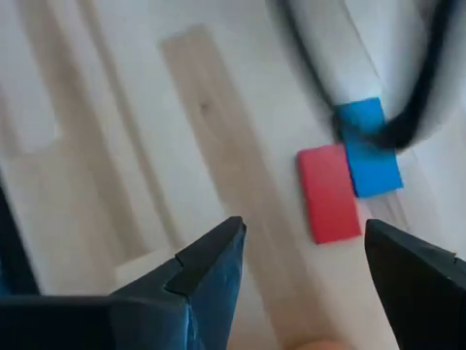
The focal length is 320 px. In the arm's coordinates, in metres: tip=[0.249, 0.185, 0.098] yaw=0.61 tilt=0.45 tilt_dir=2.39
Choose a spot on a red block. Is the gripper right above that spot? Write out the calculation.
Red block: pixel (328, 192)
Spot straight below the gripper: (307, 217)
Error right in the image ≈ 0.013 m
Error up in the image ≈ 0.017 m
Image right, in the arm's axes = (cos(yaw), sin(yaw)) = (cos(0.61), sin(0.61)) = (0.820, 0.573)
Image up, in the arm's axes = (-sin(yaw), cos(yaw)) = (-0.573, 0.820)
Move = error right · image right + error up · image up = 0.013 · (0.820, 0.573) + 0.017 · (-0.573, 0.820) = (0.001, 0.021) m
Goal = tip + move = (0.249, 0.185) + (0.001, 0.021) = (0.250, 0.206) m
Distance to move = √(0.001² + 0.021²) = 0.021 m
Lined up (within 0.02 m)? 0.021 ≥ 0.02, so no
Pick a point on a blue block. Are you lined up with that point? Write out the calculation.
Blue block: pixel (369, 155)
Spot straight below the gripper: (307, 217)
Error right in the image ≈ 0.039 m
Error up in the image ≈ 0.041 m
Image right, in the arm's axes = (cos(yaw), sin(yaw)) = (cos(0.61), sin(0.61)) = (0.820, 0.573)
Image up, in the arm's axes = (-sin(yaw), cos(yaw)) = (-0.573, 0.820)
Move = error right · image right + error up · image up = 0.039 · (0.820, 0.573) + 0.041 · (-0.573, 0.820) = (0.008, 0.056) m
Goal = tip + move = (0.249, 0.185) + (0.008, 0.056) = (0.257, 0.241) m
Distance to move = √(0.008² + 0.056²) = 0.057 m
Lined up (within 0.02 m)? 0.057 ≥ 0.02, so no
